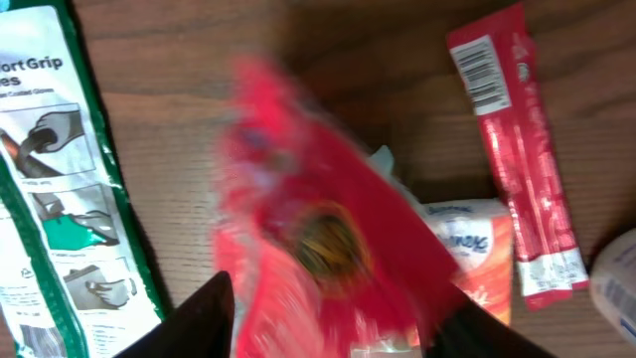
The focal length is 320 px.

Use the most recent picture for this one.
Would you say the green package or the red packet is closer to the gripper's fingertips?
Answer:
red packet
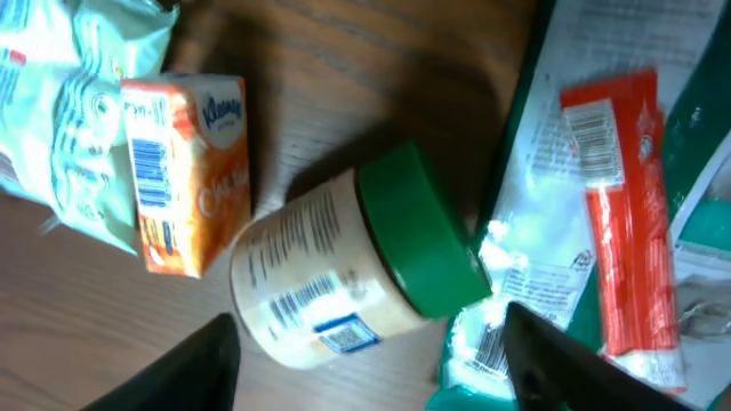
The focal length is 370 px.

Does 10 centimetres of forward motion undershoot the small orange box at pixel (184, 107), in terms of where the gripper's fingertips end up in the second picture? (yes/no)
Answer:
no
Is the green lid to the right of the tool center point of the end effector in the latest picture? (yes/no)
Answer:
yes
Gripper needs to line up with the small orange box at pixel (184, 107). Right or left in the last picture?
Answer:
left
